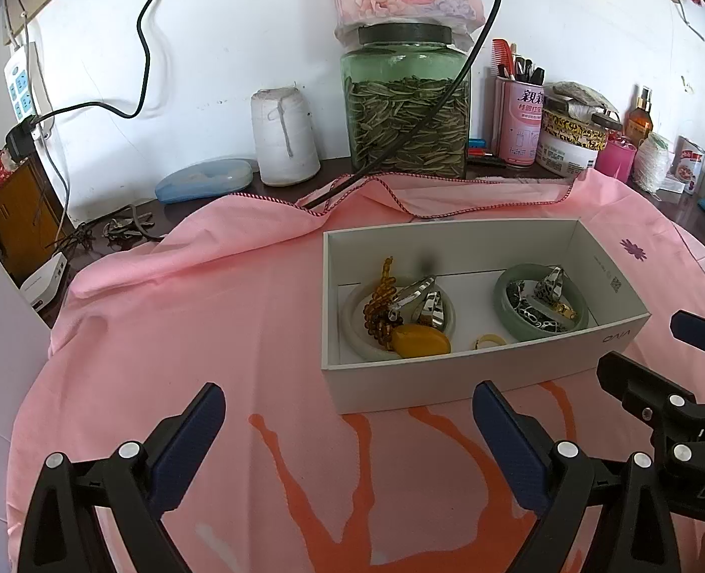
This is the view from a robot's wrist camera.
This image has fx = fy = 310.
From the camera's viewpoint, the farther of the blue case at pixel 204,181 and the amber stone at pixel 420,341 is the blue case.
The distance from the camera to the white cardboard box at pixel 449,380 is 0.129 m.
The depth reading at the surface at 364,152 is 0.273 m.
